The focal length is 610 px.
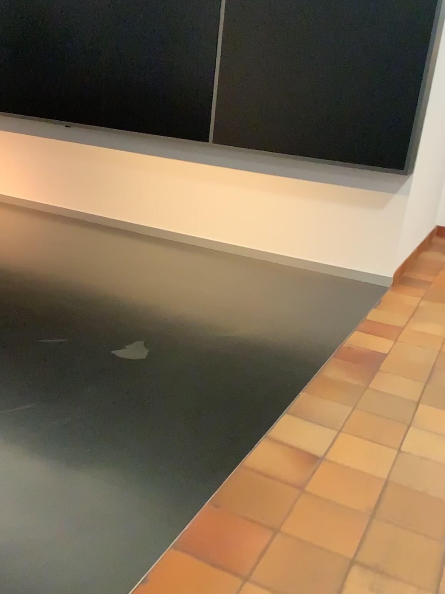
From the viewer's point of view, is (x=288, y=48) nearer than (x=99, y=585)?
No

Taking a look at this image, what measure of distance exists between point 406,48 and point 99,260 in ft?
8.51

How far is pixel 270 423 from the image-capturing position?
103 inches

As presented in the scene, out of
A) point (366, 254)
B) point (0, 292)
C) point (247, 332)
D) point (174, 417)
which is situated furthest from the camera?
point (366, 254)

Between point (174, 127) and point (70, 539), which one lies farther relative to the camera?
point (174, 127)

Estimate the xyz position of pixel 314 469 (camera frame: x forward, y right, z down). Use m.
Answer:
(2.32, 0.35, 0.65)

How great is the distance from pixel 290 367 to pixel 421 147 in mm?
2053

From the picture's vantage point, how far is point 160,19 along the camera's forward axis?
4795 mm

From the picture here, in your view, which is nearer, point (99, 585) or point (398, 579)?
point (99, 585)

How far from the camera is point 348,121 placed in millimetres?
4329

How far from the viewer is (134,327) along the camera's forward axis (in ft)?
11.4

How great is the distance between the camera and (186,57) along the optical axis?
188 inches

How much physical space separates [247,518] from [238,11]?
373 centimetres

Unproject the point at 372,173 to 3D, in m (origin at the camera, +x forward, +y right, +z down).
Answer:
(4.41, 1.07, -0.88)

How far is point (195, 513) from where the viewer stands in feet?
6.63

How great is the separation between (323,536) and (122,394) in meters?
1.13

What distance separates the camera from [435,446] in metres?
2.57

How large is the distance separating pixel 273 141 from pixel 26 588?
367cm

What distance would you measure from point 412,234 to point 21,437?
11.4 feet

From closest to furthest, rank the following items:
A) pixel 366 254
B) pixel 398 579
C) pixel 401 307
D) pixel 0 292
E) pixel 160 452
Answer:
1. pixel 398 579
2. pixel 160 452
3. pixel 0 292
4. pixel 401 307
5. pixel 366 254

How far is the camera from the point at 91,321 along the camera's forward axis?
3.49 m

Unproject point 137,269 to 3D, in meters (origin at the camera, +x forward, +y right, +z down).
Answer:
(4.54, -0.63, -0.20)

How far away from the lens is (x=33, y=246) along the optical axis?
484 centimetres
